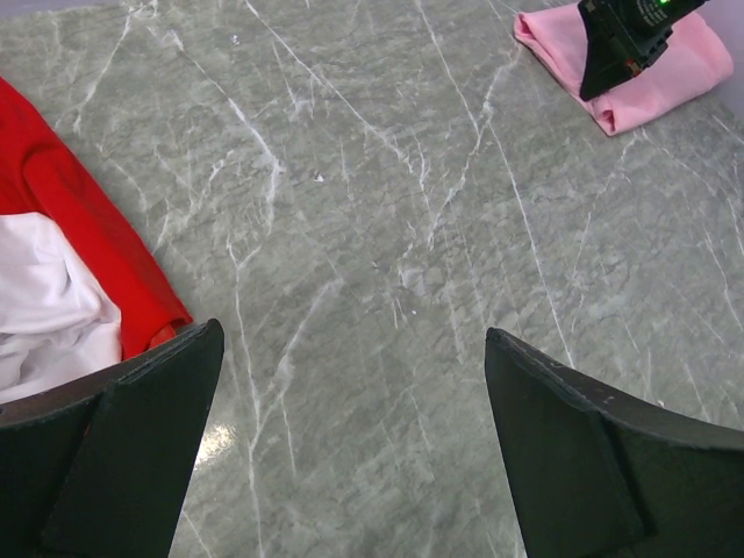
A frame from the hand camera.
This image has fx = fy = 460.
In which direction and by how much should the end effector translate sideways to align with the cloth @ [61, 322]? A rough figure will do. left: 7 in
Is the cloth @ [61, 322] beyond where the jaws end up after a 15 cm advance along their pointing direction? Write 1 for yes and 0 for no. 0
